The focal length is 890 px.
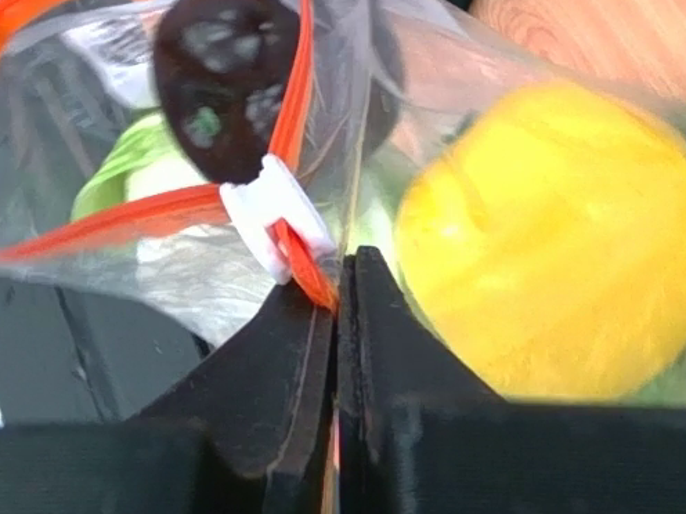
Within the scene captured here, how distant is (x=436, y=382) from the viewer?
8.9 cm

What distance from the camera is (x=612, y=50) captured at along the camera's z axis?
0.38 m

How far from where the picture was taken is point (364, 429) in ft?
0.25

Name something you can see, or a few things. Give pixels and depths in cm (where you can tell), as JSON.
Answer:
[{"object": "yellow fruit", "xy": [563, 241]}, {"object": "white slider", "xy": [273, 214], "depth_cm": 12.1}]

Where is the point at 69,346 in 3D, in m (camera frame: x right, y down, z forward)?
(-0.138, 0.044, 0.458)

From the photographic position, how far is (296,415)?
0.08 meters

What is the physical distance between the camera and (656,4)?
0.37m

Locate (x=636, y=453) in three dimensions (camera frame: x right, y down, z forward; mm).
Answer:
(11, 7, 35)

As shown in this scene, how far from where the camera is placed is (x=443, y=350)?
0.323ft

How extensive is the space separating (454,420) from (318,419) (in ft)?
0.17

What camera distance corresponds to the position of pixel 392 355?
0.10m

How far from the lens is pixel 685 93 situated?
1.201 feet

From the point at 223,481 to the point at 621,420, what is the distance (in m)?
0.02
